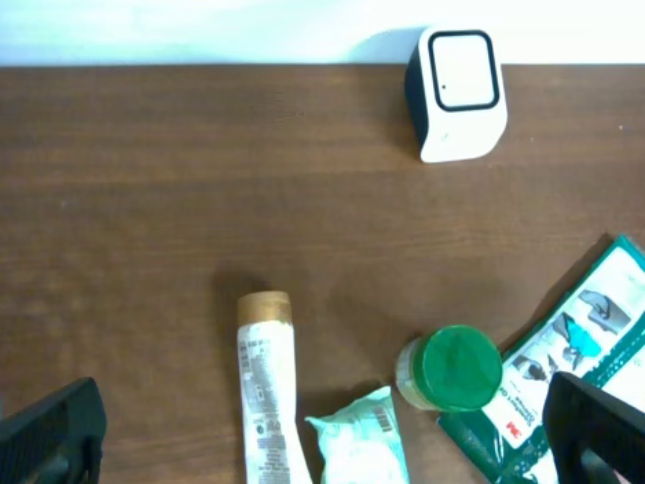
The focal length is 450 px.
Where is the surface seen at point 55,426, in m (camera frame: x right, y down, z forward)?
(-0.048, 0.033, 0.080)

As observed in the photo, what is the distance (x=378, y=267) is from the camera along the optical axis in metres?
0.459

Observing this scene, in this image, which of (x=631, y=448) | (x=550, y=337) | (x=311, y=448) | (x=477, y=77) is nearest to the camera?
(x=631, y=448)

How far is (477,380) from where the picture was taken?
1.139 ft

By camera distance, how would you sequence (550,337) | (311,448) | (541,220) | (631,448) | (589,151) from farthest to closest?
(589,151) → (541,220) → (550,337) → (311,448) → (631,448)

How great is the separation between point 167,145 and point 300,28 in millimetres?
194

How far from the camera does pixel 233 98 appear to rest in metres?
0.512

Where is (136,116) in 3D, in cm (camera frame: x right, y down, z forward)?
(-20.3, -13.8, 48.9)

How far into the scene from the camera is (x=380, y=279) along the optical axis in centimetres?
45.5

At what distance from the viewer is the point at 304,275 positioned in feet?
1.467

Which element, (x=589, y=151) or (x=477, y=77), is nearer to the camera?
(x=477, y=77)

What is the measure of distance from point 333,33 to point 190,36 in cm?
15.7

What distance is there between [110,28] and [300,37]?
200 mm

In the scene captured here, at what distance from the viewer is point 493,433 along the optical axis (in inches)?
15.85

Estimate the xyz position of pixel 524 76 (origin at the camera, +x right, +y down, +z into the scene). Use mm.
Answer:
(264, -216, 576)

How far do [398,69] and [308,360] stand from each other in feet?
1.213

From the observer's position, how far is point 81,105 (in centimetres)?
48.6

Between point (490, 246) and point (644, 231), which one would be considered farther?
point (644, 231)

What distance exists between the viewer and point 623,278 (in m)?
0.466

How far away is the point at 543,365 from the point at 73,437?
0.436m

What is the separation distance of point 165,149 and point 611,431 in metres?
0.478

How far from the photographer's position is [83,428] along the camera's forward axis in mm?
89

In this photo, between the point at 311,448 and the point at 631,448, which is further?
the point at 311,448
